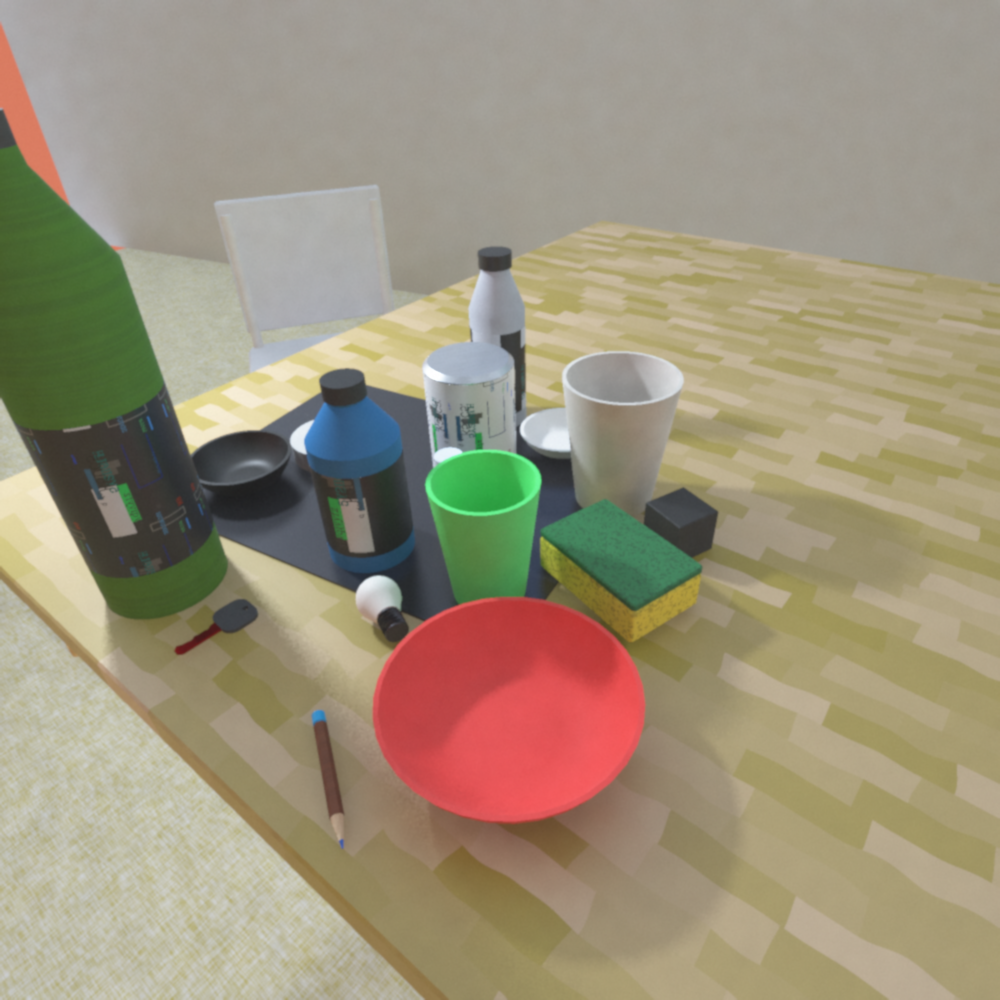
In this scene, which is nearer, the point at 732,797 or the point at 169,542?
the point at 732,797

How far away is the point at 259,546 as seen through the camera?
549mm

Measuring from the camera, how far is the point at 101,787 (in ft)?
4.555

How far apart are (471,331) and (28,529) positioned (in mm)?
415

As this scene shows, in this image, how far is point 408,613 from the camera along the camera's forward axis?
1.592ft

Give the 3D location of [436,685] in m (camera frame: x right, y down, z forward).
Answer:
(-0.038, 0.112, 0.421)

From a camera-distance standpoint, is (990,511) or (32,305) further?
(990,511)

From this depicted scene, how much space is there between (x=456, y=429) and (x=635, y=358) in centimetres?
15.4

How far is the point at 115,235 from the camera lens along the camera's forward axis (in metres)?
4.485

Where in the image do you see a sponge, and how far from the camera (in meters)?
(620, 568), 0.462 meters

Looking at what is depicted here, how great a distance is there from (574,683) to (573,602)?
80mm

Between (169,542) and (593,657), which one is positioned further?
(169,542)

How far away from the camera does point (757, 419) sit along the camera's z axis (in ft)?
2.252

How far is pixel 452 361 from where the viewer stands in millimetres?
556

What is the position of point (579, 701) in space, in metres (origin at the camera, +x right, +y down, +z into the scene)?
(0.047, 0.120, 0.413)

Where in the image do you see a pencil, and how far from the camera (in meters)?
[329, 774], 0.380 meters

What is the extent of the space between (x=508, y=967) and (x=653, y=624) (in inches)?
8.60

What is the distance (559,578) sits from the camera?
50.0 centimetres

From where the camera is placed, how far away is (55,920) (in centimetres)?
118.8
